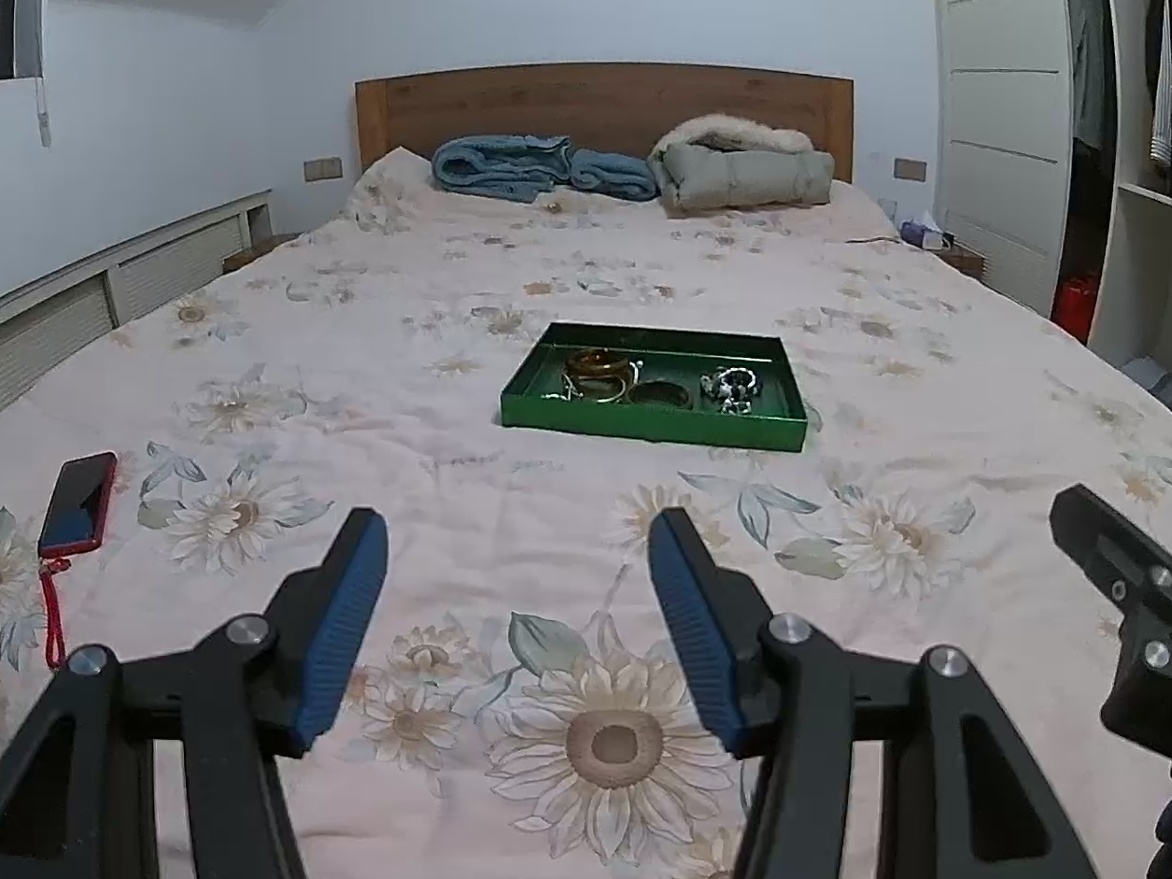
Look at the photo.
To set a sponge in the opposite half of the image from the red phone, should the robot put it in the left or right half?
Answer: right
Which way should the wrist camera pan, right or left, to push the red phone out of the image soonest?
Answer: right
